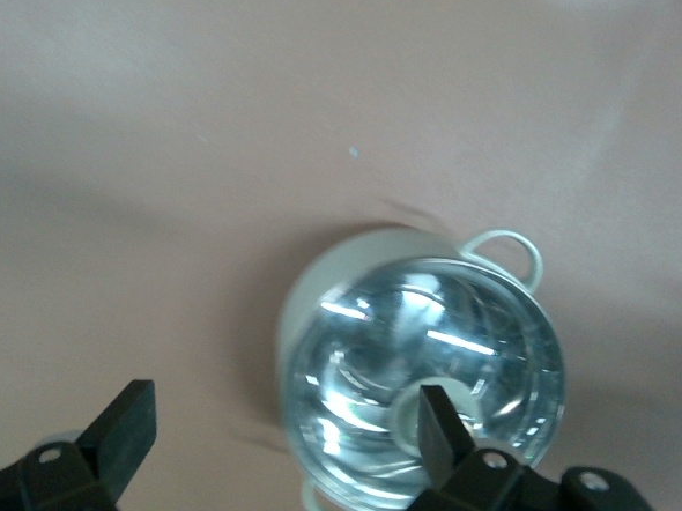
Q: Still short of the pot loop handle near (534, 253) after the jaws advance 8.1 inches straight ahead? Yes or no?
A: Yes.
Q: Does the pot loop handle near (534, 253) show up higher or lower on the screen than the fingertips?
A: The pot loop handle near (534, 253) is higher in the picture.
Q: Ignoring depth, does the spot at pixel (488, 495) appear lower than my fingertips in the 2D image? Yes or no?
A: Yes.
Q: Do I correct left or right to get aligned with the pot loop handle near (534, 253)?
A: Hmm, right.
